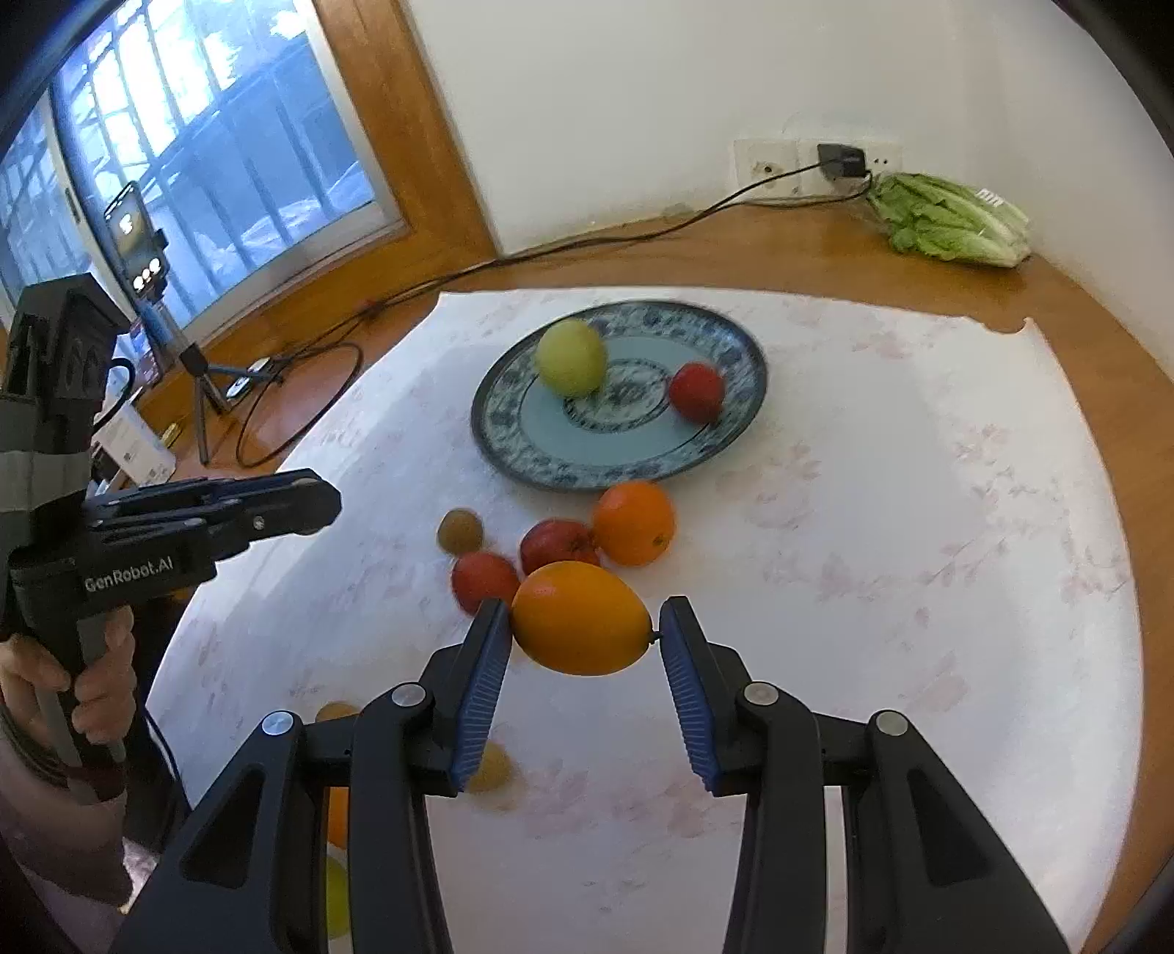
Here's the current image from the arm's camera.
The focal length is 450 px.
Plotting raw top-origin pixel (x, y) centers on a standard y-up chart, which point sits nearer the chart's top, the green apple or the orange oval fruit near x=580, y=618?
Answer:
the orange oval fruit
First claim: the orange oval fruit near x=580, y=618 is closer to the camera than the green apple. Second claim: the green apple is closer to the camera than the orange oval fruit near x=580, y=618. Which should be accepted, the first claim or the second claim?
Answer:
the first claim
